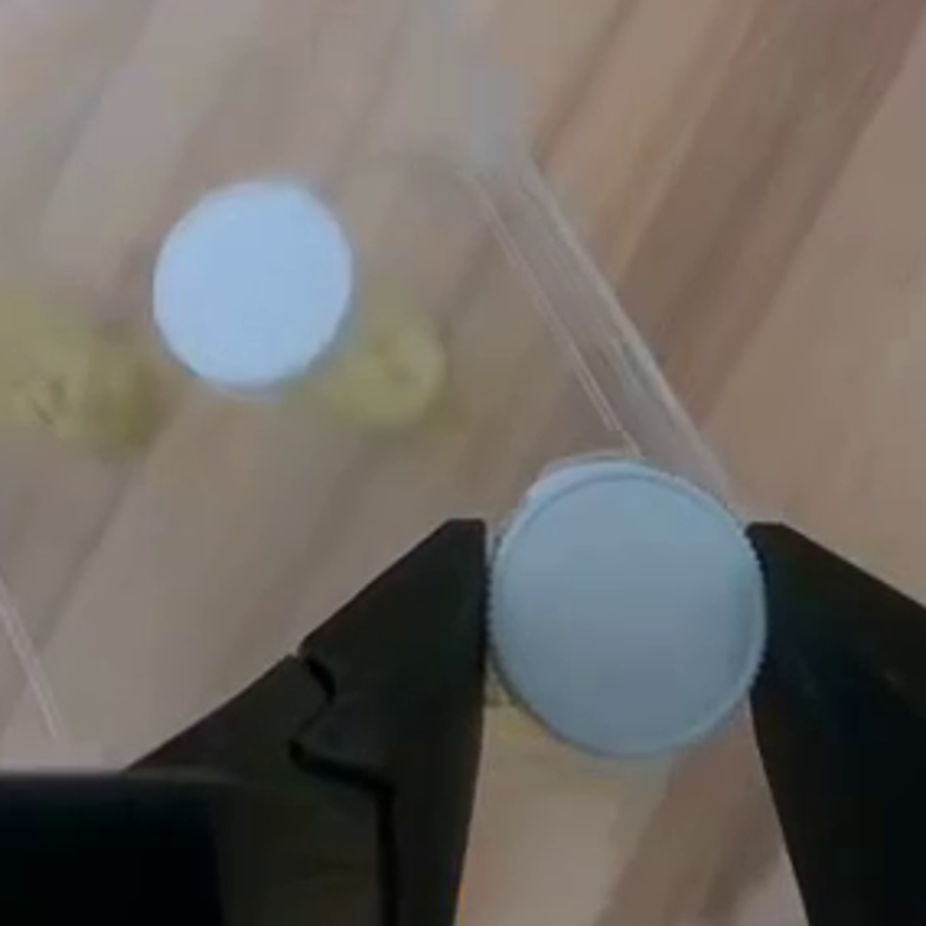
1. After the wrist spins the camera half a turn around its viewing axis, where would the small bottle at (275, 324) be relative to the white cap at (624, 565): right or left?
right
2. After a 180-degree roll of the camera about its lens axis, is the small bottle at (275, 324) pictured to the left or right of the white cap at (624, 565)?
right
3. If you cropped rows off the bottom of the photo one at a time, which of the small bottle at (275, 324) or the white cap at (624, 565) would disappear first?
the white cap
